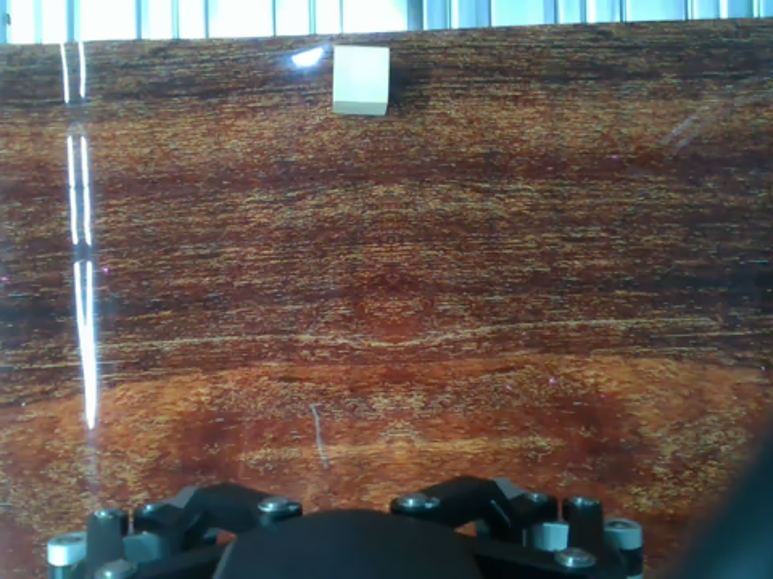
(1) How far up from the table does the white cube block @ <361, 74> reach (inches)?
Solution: about 1.1 inches
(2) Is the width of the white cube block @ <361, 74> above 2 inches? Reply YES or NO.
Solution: NO
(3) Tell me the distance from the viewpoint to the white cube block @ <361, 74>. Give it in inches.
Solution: about 15.6 inches
